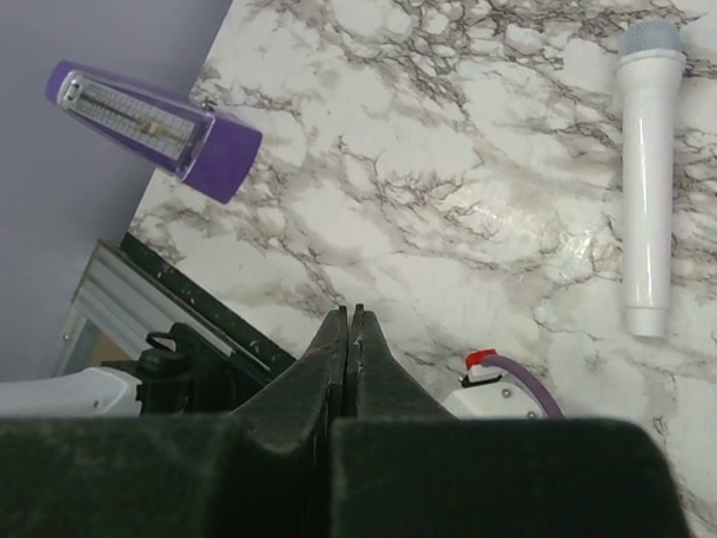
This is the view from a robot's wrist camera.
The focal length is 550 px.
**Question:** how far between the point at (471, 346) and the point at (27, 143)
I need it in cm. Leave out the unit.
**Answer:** 53.2

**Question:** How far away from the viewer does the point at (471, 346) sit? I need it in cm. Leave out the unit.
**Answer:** 46.5

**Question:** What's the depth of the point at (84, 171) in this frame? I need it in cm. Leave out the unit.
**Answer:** 67.9

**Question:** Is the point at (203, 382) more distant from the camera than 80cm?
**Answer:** no

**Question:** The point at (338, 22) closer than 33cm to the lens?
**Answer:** no

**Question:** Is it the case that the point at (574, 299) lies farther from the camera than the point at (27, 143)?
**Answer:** no

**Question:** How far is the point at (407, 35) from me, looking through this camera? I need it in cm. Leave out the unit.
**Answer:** 53.9

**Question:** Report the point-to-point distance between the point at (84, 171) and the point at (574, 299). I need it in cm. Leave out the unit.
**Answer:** 58.7

